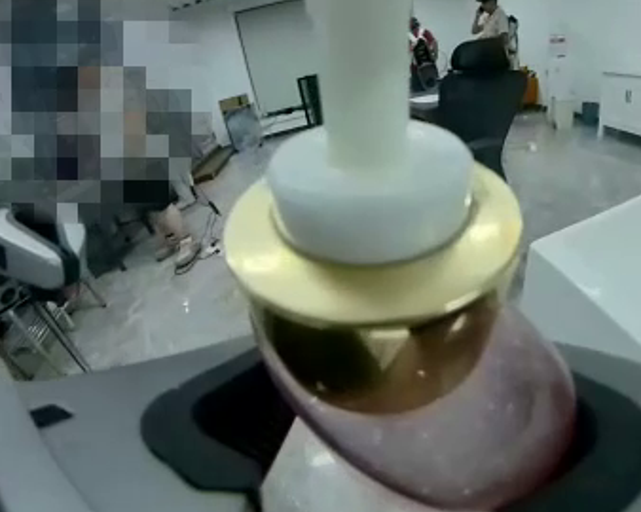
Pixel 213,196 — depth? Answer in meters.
3.39 m
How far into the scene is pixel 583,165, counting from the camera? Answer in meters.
1.69 m
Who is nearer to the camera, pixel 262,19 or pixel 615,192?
Pixel 615,192
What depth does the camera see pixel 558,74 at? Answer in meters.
2.23 m
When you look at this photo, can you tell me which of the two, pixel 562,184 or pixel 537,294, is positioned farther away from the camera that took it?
Pixel 562,184
